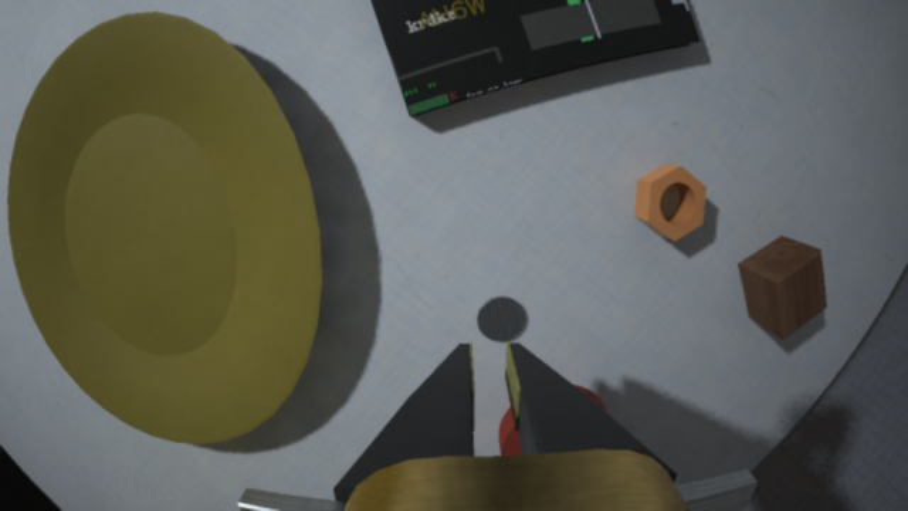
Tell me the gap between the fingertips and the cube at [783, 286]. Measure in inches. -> 6.3 inches
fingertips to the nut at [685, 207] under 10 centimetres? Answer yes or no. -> no
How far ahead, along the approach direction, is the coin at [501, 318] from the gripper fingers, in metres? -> 0.065 metres
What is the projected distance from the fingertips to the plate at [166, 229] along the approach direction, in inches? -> 2.4 inches
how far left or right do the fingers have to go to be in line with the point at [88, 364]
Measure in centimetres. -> left: 27.1 centimetres
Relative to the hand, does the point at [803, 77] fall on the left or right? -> right
